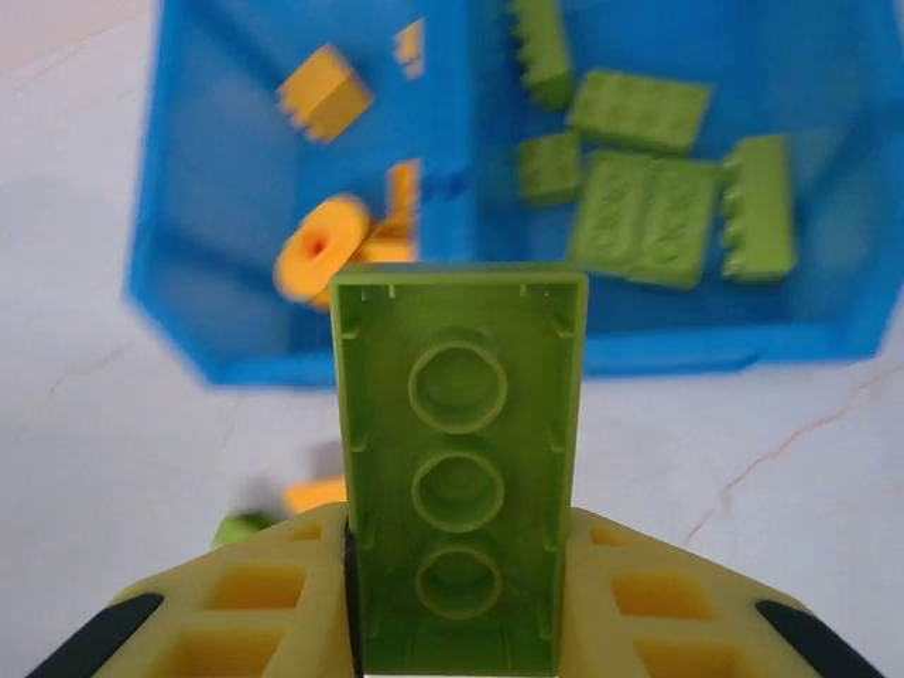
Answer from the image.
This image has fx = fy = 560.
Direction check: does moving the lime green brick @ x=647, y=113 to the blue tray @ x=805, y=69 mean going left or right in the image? Right
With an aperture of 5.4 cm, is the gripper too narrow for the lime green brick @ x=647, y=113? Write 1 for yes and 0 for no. 0
